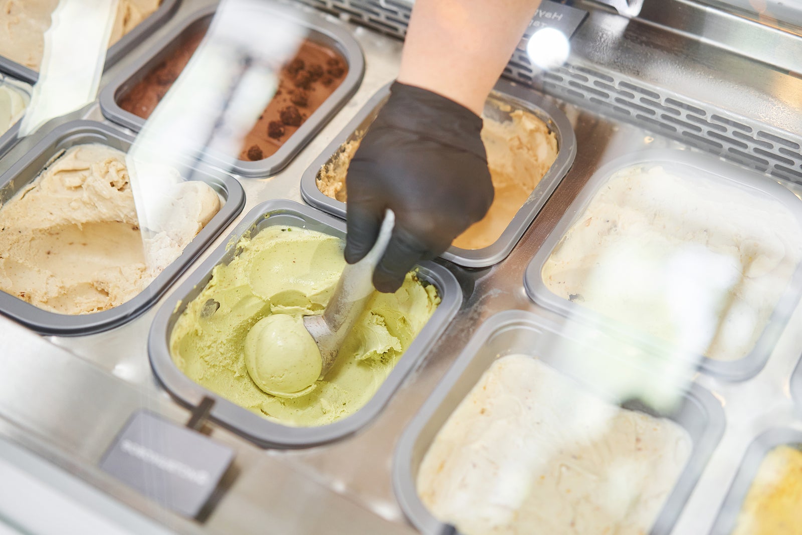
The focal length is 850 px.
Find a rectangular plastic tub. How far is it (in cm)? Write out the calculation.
Location: (246, 417)
Edge pixels: (150, 352), (453, 316)
Apparent span = √((453 - 150)² + (352 - 316)²) = 305 px
Physical span ≈ 21.1 cm
Depth = focal length × physical span / apparent span = 850 × 21.1 / 305 = 58.8 cm
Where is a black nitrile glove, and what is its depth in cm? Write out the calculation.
Location: (415, 181)
Edge pixels: (380, 290), (443, 96)
Apparent span = √((443 - 380)² + (290 - 96)²) = 204 px
Physical span ≈ 14.0 cm
Depth = focal length × physical span / apparent span = 850 × 14.0 / 204 = 58.3 cm
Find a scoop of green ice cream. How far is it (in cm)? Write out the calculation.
Location: (282, 356)
Edge pixels: (263, 318), (302, 394)
Apparent span = √((302 - 263)² + (394 - 318)²) = 85 px
Physical span ≈ 6.4 cm
Depth = focal length × physical span / apparent span = 850 × 6.4 / 85 = 64.0 cm
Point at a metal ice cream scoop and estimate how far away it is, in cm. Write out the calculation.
Location: (348, 298)
Edge pixels: (319, 377), (393, 213)
Apparent span = √((393 - 319)² + (377 - 213)²) = 180 px
Physical span ≈ 13.1 cm
Depth = focal length × physical span / apparent span = 850 × 13.1 / 180 = 61.9 cm
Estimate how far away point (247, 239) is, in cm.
65.6
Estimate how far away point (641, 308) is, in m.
0.62
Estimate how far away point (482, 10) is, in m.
0.61
